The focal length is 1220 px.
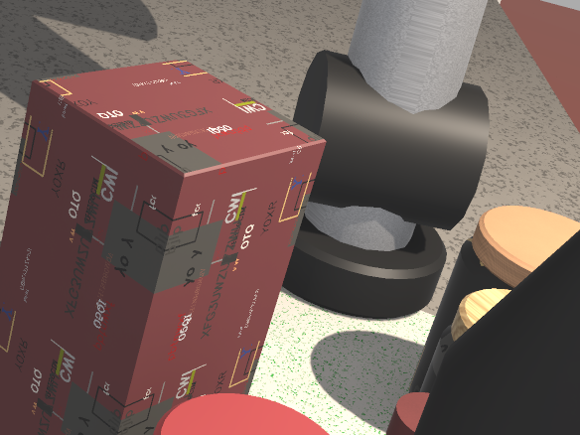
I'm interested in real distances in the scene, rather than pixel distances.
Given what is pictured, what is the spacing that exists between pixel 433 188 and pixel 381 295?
0.071 metres

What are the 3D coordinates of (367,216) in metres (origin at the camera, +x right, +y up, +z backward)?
(0.046, 0.001, -0.726)

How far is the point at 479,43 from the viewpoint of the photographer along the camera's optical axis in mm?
1347

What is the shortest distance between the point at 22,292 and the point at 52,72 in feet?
1.800

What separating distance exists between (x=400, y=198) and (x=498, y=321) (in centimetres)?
39.0

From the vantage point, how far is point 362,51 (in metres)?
0.705

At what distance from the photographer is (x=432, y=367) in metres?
0.538

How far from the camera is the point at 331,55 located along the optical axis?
717 millimetres

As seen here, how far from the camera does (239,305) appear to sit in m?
0.428

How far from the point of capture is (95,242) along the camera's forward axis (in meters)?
0.394

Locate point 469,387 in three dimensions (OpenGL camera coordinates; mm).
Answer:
(47, -45, -321)

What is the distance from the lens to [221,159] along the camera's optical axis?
382 mm

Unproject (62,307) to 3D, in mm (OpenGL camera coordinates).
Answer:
(-76, -30, -411)

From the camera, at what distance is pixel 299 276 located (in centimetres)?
72.6

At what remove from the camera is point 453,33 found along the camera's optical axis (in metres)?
0.690

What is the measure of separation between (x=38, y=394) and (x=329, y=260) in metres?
0.310
